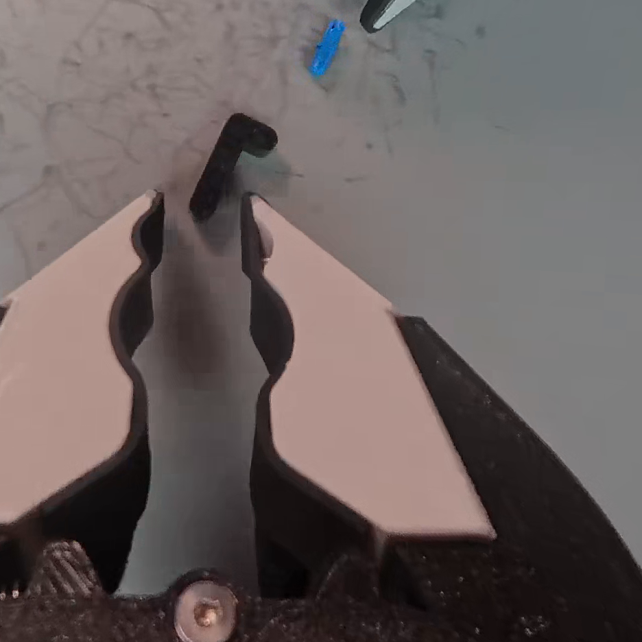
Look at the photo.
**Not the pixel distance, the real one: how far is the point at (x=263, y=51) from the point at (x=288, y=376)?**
113 millimeters

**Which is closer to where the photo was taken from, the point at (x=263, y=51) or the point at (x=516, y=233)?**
the point at (x=263, y=51)

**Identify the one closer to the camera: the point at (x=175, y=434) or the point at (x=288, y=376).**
the point at (x=288, y=376)

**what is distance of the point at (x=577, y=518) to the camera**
75 millimeters

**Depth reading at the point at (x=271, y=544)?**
165 millimeters

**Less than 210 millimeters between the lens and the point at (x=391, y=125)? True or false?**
true

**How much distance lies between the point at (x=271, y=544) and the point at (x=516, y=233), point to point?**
116 millimeters

